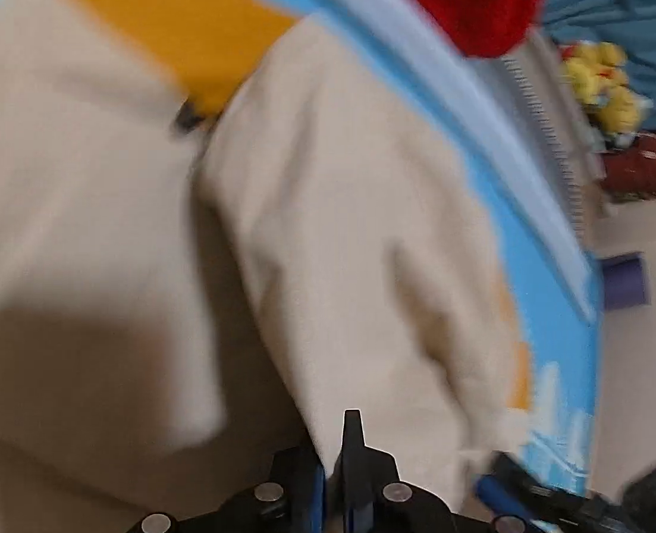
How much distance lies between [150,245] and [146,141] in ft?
0.174

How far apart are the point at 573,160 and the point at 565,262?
58.3 centimetres

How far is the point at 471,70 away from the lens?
570 millimetres

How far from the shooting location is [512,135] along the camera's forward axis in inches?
23.24

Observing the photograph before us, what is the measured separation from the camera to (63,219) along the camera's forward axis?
12.6 cm

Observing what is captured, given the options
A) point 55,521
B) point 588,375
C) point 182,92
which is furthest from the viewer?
point 588,375

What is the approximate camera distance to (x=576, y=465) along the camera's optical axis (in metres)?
0.660

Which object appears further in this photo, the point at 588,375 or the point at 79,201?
the point at 588,375

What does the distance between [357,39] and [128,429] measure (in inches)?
15.89

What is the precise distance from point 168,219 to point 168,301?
3.9 centimetres

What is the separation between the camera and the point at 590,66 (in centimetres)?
81.5

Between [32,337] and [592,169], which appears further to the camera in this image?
[592,169]

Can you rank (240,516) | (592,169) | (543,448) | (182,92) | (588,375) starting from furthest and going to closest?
(592,169) → (588,375) → (543,448) → (182,92) → (240,516)

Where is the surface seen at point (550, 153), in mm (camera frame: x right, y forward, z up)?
(658, 925, 368)

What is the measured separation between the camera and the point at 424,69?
40.2 centimetres

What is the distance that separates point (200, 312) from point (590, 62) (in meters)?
1.310

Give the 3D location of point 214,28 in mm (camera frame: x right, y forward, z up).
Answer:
(-67, 180, 146)

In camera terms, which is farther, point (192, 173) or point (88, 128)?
point (192, 173)

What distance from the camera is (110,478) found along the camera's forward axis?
0.389 feet

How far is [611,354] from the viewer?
1.044 metres

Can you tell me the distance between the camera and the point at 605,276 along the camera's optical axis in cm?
105.7

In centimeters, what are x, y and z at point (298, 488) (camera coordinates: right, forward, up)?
(-0.8, 7.8, -5.4)
